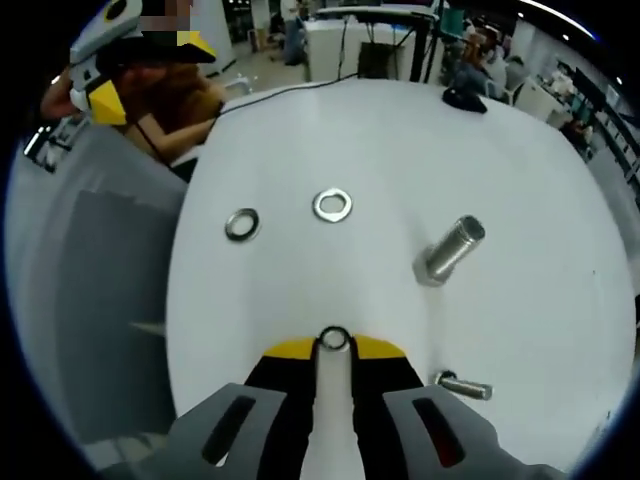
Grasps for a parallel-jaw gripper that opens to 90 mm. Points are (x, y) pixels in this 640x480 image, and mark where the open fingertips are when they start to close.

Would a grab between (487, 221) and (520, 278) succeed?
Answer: No

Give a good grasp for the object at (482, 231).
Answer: [[429, 235], [470, 265]]

